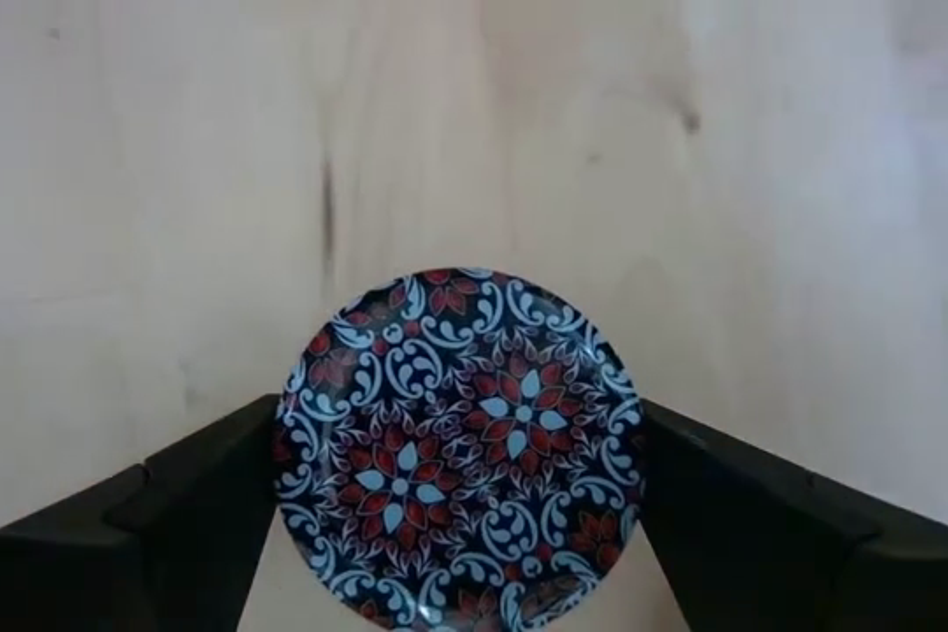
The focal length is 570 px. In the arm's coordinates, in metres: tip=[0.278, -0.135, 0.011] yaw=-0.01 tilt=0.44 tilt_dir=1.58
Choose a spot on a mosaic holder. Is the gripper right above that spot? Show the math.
Mosaic holder: pixel (459, 446)
Going straight down, the gripper lands at: (450, 421)
Error right in the picture ≈ 0.000 m
Error up in the picture ≈ -0.003 m
Picture right, in the arm's axes = (cos(yaw), sin(yaw)) = (cos(-0.01), sin(-0.01)) = (1.000, -0.010)
Picture up, in the arm's axes = (-sin(yaw), cos(yaw)) = (0.010, 1.000)
Move = error right * picture right + error up * picture up = 0.000 * (1.000, -0.010) + (-0.003) * (0.010, 1.000) = (0.000, -0.003) m
Goal = tip + move = (0.278, -0.135) + (0.000, -0.003) = (0.278, -0.138) m
Length of the move = sqrt(0.000^2 + (-0.003)^2) = 0.003 m
Lined up (within 0.02 m)? 0.003 < 0.02, so yes
